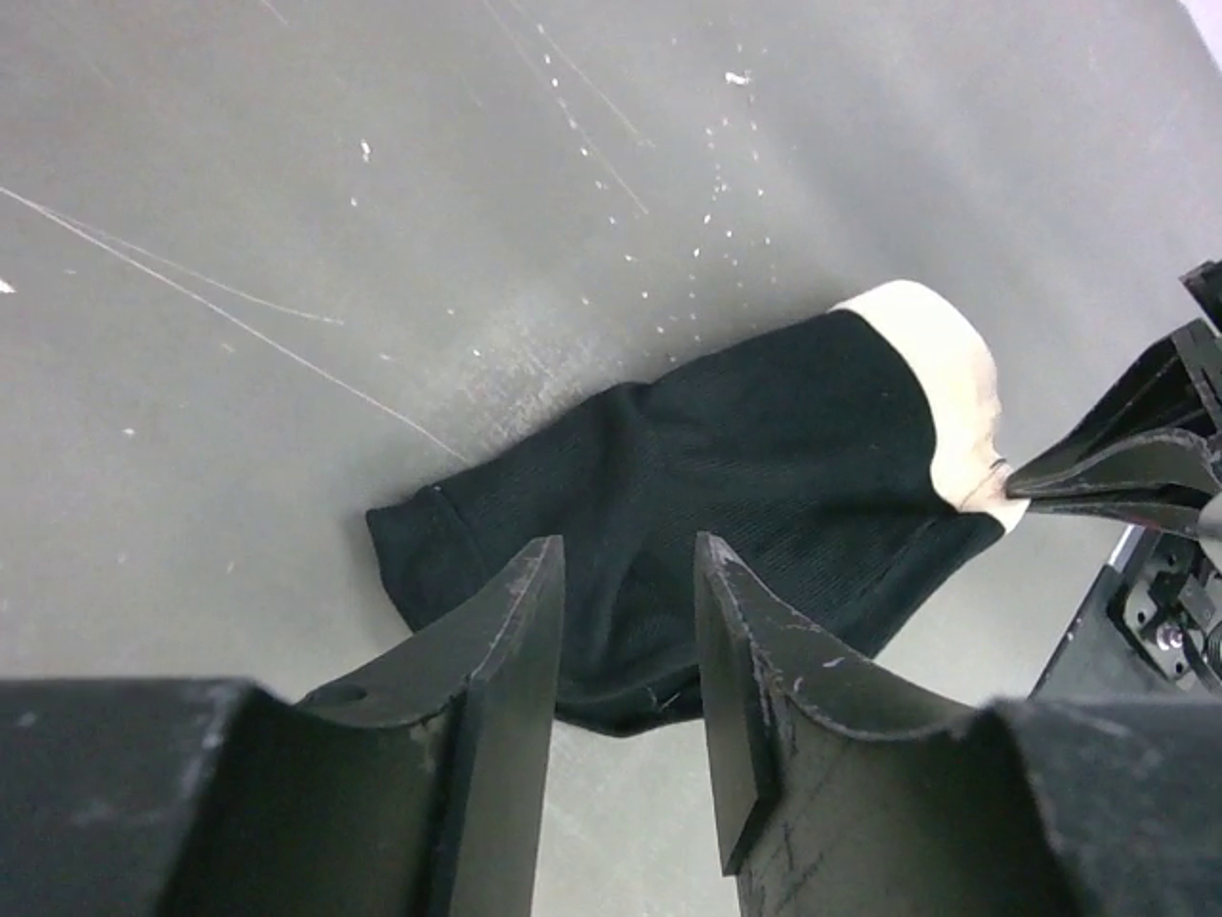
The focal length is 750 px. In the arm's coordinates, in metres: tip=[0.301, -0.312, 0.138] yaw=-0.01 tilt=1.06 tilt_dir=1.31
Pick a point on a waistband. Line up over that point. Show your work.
Waistband: at (934, 363)
Going straight down, the gripper lands at: (495, 557)
Offset right in the image ≈ 0.162 m
Offset up in the image ≈ 0.076 m
Image right, in the arm's axes = (cos(yaw), sin(yaw)) = (cos(-0.01), sin(-0.01)) = (1.000, -0.010)
Image up, in the arm's axes = (-sin(yaw), cos(yaw)) = (0.010, 1.000)
Move = offset right × image right + offset up × image up = 0.162 × (1.000, -0.010) + 0.076 × (0.010, 1.000) = (0.163, 0.074) m
Goal = tip + move = (0.301, -0.312) + (0.163, 0.074) = (0.464, -0.238) m
Length of the move = √(0.163² + 0.074²) = 0.179 m
Already lined up (within 0.02 m)? 0.179 ≥ 0.02, so no
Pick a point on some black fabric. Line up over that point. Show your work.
Black fabric: at (726, 469)
Going straight down, the gripper lands at: (495, 557)
Offset right in the image ≈ 0.083 m
Offset up in the image ≈ 0.033 m
Image right, in the arm's axes = (cos(yaw), sin(yaw)) = (cos(-0.01), sin(-0.01)) = (1.000, -0.010)
Image up, in the arm's axes = (-sin(yaw), cos(yaw)) = (0.010, 1.000)
Move = offset right × image right + offset up × image up = 0.083 × (1.000, -0.010) + 0.033 × (0.010, 1.000) = (0.083, 0.032) m
Goal = tip + move = (0.301, -0.312) + (0.083, 0.032) = (0.384, -0.280) m
Length of the move = √(0.083² + 0.032²) = 0.089 m
Already lined up (within 0.02 m)? 0.089 ≥ 0.02, so no
